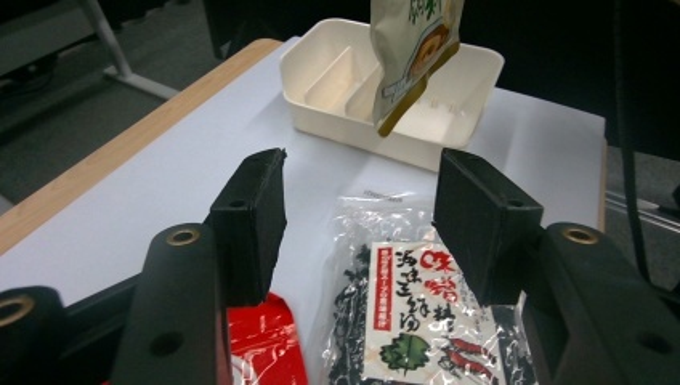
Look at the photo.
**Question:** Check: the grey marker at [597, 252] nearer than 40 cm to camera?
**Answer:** not found

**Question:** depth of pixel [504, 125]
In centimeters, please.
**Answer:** 46.5

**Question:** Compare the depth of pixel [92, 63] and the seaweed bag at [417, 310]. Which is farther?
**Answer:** pixel [92, 63]

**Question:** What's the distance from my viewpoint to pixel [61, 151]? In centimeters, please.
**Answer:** 140.2

